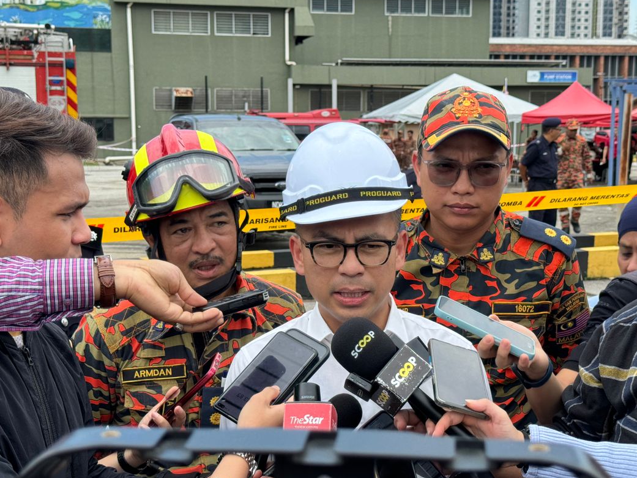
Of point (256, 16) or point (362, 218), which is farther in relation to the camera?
point (256, 16)

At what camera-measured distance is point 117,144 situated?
126 feet

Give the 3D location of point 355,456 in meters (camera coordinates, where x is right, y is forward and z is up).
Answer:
(0.04, 0.78, -0.23)

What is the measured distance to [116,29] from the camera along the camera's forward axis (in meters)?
38.1

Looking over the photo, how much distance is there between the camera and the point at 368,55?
43998mm

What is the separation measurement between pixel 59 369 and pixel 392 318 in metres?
1.05

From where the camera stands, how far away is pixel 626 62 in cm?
7121

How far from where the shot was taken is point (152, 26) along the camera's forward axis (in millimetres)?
38470

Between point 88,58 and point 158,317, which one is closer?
point 158,317

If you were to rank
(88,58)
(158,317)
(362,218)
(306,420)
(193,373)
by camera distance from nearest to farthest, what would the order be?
(306,420), (158,317), (362,218), (193,373), (88,58)

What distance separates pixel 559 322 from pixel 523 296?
0.21 meters

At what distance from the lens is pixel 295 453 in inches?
31.0

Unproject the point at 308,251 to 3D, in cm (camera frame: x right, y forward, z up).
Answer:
(-3, 235, -4)

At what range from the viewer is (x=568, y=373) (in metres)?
2.72

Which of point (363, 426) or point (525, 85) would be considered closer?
point (363, 426)

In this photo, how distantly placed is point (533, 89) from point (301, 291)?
3576 cm

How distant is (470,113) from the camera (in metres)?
3.09

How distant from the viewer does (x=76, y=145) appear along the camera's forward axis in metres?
2.23

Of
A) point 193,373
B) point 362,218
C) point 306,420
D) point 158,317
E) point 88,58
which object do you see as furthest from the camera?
point 88,58

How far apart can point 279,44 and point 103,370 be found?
38.9 m

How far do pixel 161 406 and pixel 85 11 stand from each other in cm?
3997

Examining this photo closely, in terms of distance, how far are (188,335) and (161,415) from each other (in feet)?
2.02

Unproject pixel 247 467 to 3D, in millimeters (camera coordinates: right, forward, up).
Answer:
(-170, 1767, -549)
